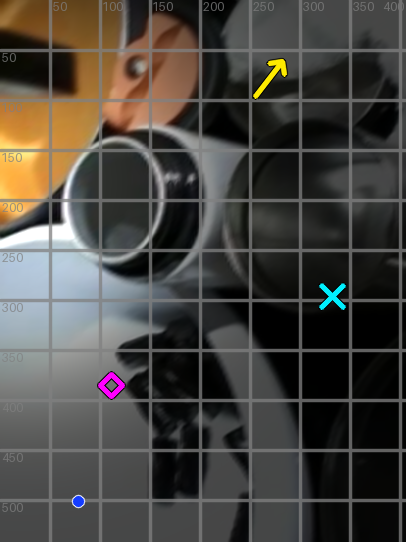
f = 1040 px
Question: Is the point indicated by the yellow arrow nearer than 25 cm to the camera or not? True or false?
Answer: False

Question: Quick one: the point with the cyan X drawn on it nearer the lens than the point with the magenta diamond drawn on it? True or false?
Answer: True

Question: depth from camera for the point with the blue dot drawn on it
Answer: 69.4 cm

